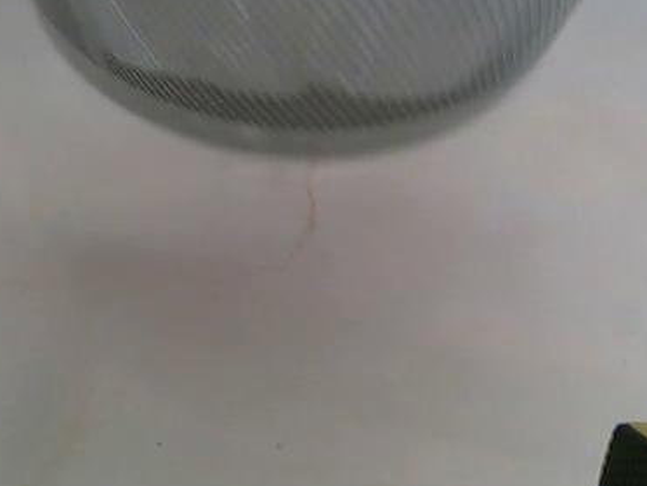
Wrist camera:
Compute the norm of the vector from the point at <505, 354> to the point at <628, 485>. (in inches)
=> approx 4.3 in
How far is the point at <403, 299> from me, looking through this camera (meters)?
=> 0.206 m.
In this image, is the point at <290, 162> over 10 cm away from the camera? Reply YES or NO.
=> YES.
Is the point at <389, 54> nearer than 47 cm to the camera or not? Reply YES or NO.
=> YES.
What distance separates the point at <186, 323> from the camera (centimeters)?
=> 19.4 cm, roughly.
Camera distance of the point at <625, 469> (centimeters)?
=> Maybe 9.5 cm.
